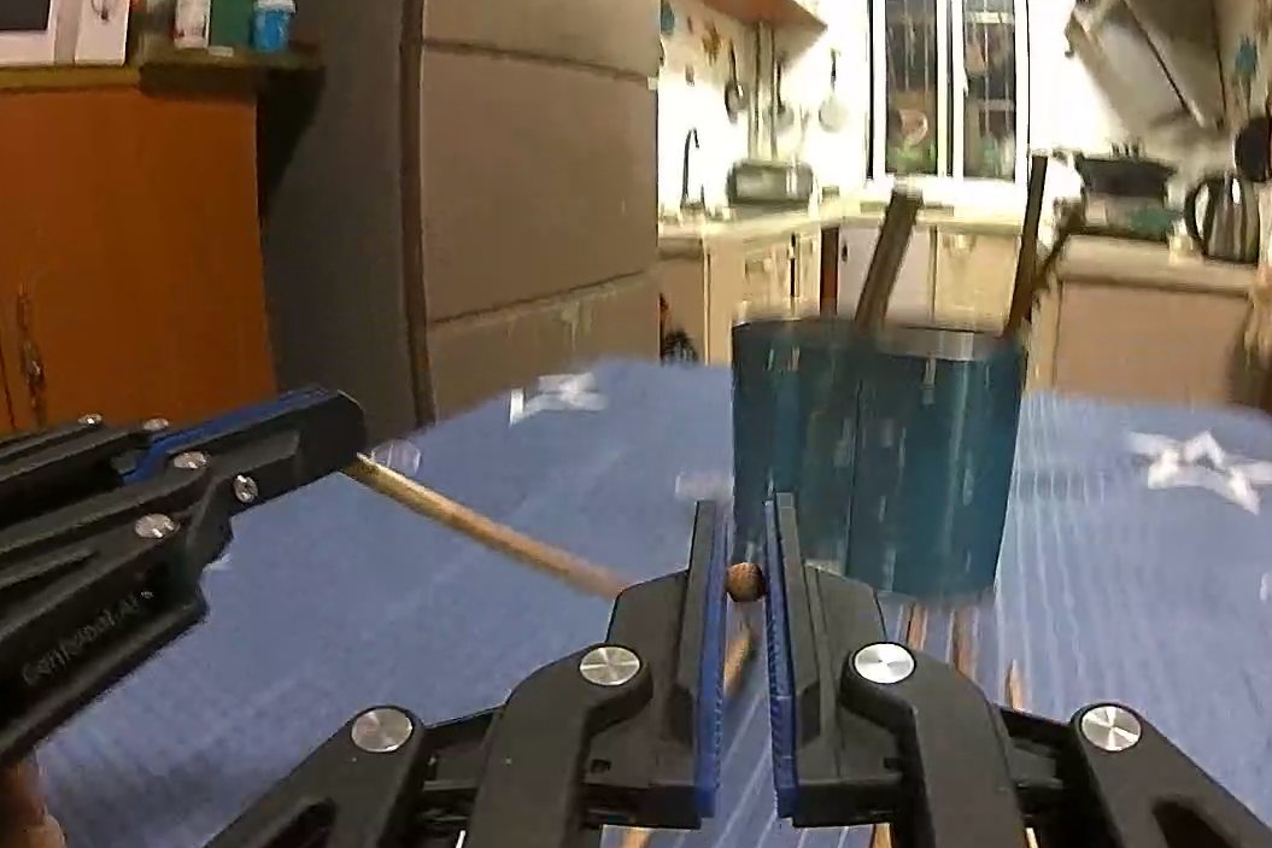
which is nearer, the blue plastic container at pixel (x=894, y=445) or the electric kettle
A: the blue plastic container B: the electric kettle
A

